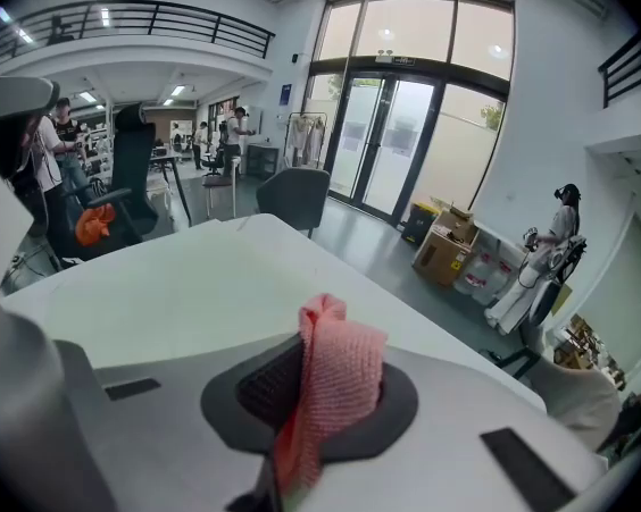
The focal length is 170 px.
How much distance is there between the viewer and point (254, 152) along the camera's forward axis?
355.2cm

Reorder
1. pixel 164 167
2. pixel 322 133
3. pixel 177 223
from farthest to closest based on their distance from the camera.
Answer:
pixel 322 133 → pixel 164 167 → pixel 177 223

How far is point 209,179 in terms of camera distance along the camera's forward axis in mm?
1661

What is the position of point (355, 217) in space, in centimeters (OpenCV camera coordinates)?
(57.9, -63.9, 279.2)

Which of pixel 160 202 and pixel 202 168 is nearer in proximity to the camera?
pixel 160 202

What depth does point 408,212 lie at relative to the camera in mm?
2621

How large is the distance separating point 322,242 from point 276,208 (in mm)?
1104

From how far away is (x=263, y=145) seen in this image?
11.114ft

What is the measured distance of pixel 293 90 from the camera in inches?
101.94

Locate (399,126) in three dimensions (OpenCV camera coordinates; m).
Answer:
(1.251, -2.000, 2.158)

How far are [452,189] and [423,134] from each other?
0.914 meters

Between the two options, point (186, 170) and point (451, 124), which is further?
point (186, 170)

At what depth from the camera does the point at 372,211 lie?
3009 mm

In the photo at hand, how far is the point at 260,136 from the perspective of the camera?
3.589 metres

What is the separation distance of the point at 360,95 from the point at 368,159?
3.832ft

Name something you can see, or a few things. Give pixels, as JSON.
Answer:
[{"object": "board", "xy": [191, 294]}, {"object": "cloth", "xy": [331, 389]}]

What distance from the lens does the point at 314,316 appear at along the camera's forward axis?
75mm

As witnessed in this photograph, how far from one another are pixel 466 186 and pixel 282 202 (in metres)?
2.609
